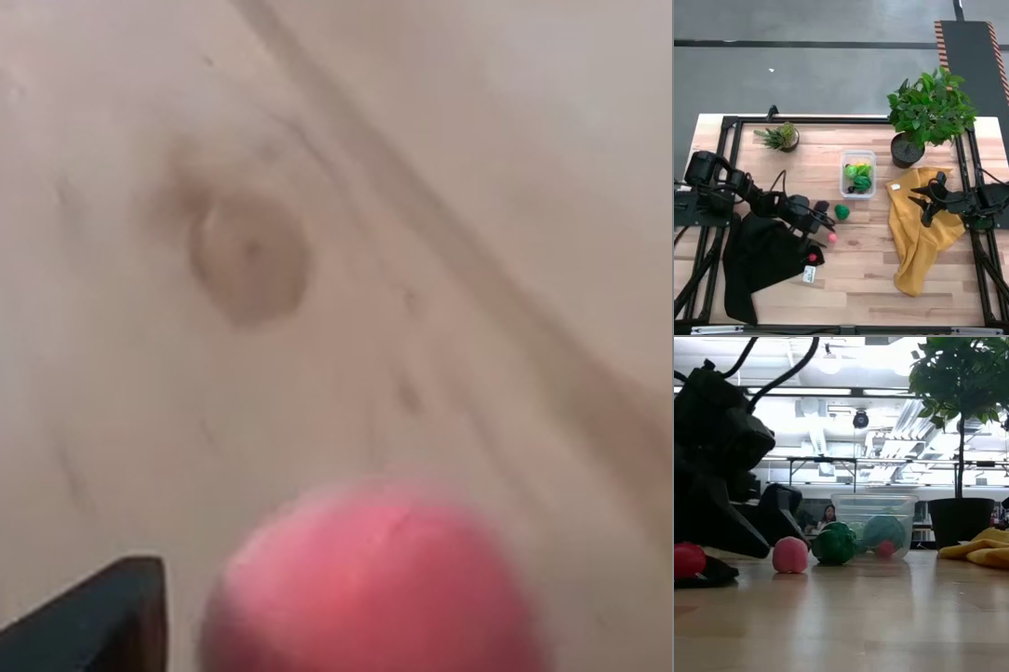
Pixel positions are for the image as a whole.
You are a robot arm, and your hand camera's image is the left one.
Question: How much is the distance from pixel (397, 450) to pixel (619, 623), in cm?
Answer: 3.4

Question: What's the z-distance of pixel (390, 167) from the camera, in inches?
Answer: 7.1

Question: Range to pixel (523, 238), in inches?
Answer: 6.6

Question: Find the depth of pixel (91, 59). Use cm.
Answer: 20.1

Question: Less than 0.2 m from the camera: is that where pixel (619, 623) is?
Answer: yes

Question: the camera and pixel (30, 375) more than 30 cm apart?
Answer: no

